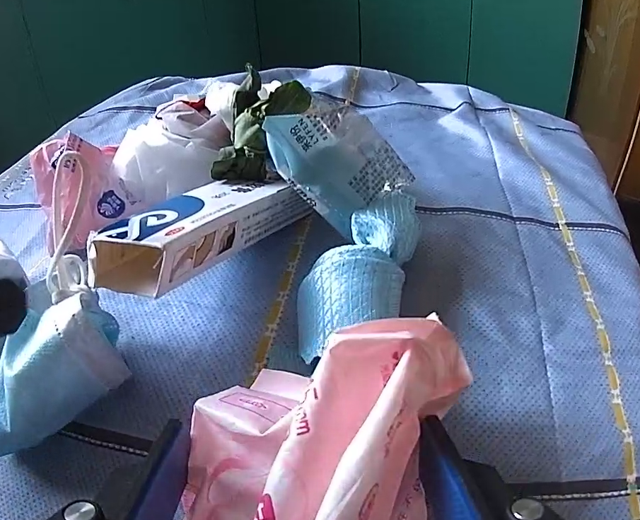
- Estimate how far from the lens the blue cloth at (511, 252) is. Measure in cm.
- Around 22.4 centimeters.
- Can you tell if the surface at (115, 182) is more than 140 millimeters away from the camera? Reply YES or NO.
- YES
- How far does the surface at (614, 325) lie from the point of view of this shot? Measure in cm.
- It's roughly 18.1 centimeters from the lens.
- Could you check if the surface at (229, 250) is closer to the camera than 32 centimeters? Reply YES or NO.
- YES
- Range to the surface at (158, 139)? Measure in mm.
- I'd say 215 millimeters.
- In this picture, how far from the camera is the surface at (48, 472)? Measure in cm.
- The camera is 13.4 centimeters from the surface at (48, 472).
